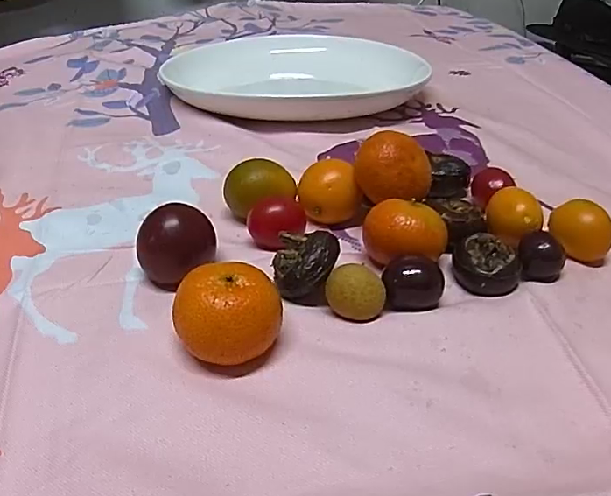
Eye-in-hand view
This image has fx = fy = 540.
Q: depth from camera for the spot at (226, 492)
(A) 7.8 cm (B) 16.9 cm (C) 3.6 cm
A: (B) 16.9 cm
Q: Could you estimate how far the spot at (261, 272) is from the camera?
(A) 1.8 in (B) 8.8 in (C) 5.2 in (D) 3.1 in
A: (B) 8.8 in
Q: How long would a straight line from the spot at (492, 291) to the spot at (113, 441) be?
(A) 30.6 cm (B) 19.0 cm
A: (B) 19.0 cm
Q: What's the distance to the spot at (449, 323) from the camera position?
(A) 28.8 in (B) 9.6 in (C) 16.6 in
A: (B) 9.6 in
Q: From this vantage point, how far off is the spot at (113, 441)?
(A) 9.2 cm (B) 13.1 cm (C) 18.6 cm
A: (C) 18.6 cm
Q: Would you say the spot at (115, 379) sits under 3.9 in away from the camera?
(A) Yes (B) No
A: (B) No
